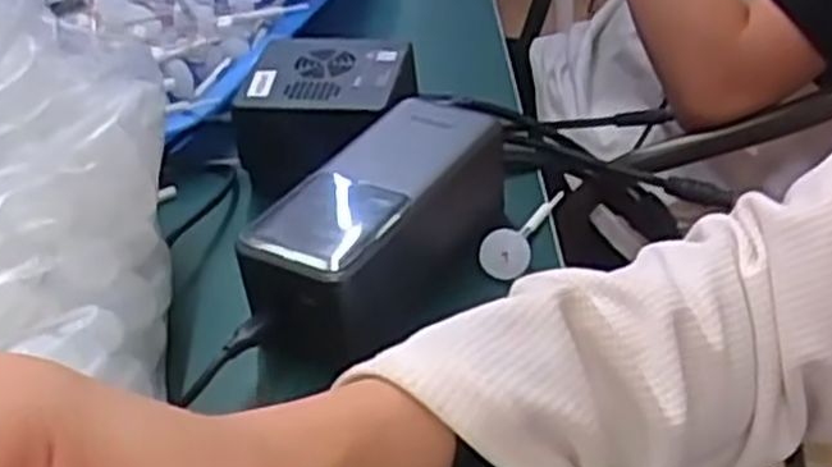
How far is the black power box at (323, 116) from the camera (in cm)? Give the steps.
Edge pixels: (245, 171), (411, 44)
True size ≈ 10.5 cm
Apparent size = √((411 − 245)² + (171 − 44)²) = 209 px
Focal length ≈ 930 px
Depth = focal length × true size / apparent size = 930 × 10.5 / 209 = 46.7 cm
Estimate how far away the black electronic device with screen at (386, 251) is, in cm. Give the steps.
Edge pixels: (253, 320), (499, 122)
True size ≈ 13.2 cm
Apparent size = √((499 − 253)² + (320 − 122)²) = 316 px
Depth = focal length × true size / apparent size = 930 × 13.2 / 316 = 38.8 cm
